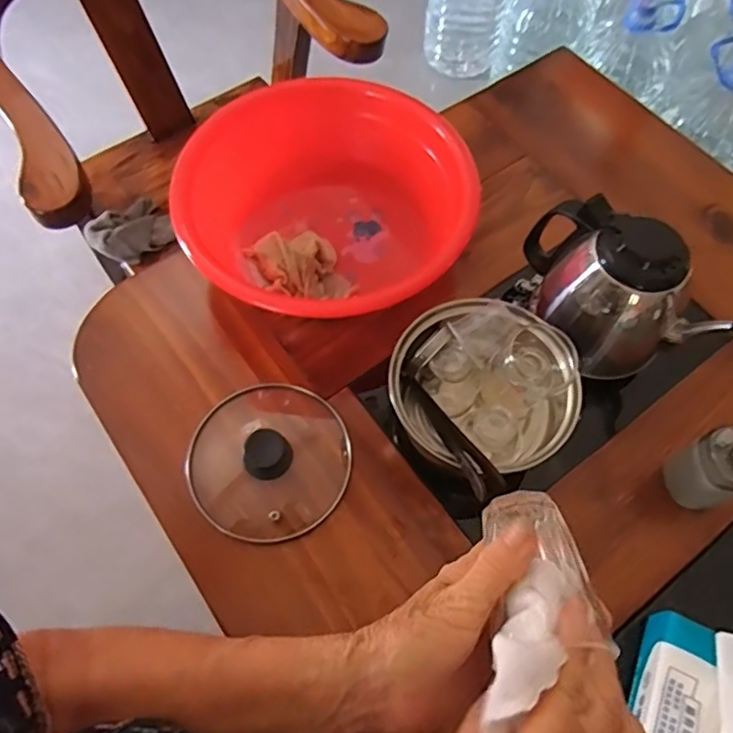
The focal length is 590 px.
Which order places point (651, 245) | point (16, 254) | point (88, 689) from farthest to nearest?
point (16, 254)
point (651, 245)
point (88, 689)

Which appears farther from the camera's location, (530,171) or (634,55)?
(634,55)

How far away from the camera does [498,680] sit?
0.852ft

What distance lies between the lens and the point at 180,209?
23.40 inches

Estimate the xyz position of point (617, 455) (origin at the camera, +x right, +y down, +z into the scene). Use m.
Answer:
(0.245, 0.086, 0.576)

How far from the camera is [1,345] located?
140.8cm

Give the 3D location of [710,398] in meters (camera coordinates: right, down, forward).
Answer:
(0.349, 0.032, 0.600)

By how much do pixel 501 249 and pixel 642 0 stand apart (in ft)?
3.306

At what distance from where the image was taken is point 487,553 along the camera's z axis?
297 millimetres

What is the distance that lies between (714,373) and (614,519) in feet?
0.650

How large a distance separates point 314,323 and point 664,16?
121.2 centimetres

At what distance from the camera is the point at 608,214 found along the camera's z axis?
520 millimetres

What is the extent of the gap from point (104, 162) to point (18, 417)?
60.1 cm

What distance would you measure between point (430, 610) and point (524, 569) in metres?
0.051

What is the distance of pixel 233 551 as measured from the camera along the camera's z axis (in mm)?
537

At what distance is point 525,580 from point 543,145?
60.9 cm

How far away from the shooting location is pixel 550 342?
0.500 meters

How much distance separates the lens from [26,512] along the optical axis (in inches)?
47.42

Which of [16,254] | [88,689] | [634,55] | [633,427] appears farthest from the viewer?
[16,254]

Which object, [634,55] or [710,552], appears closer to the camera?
[710,552]

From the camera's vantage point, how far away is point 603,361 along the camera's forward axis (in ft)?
1.946

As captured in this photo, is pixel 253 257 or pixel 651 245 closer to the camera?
pixel 651 245

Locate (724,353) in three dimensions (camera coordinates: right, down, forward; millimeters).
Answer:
(378, -14, 625)
